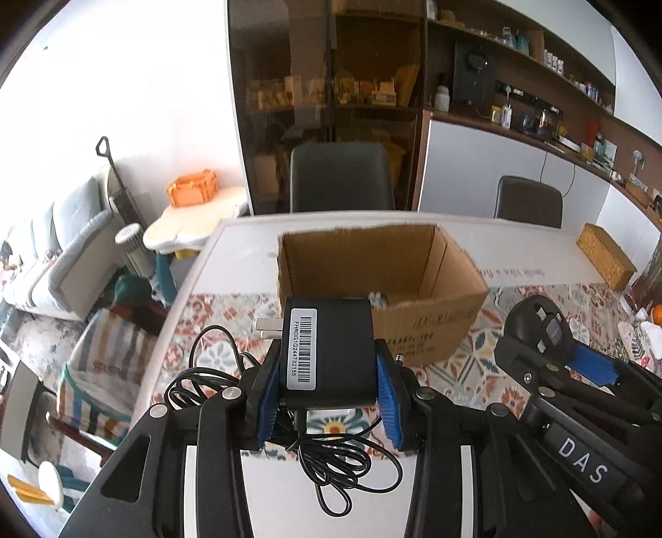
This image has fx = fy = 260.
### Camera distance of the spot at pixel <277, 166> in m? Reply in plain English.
The spot at pixel <277, 166> sits about 1.198 m away.

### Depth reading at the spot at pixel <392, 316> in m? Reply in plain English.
I'd say 0.244 m.

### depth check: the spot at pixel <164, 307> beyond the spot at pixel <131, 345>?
yes

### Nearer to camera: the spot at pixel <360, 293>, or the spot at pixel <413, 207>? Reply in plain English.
I'd say the spot at pixel <360, 293>.

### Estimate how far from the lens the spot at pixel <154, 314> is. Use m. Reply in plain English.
Roughly 0.448 m.

